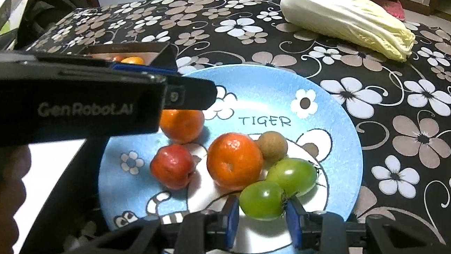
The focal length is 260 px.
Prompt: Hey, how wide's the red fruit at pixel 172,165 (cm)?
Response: 3

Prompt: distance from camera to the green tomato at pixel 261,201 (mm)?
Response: 132

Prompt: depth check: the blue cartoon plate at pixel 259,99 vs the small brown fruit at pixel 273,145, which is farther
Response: blue cartoon plate

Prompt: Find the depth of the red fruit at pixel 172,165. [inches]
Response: 7

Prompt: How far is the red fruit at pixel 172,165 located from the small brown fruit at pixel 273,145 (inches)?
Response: 3

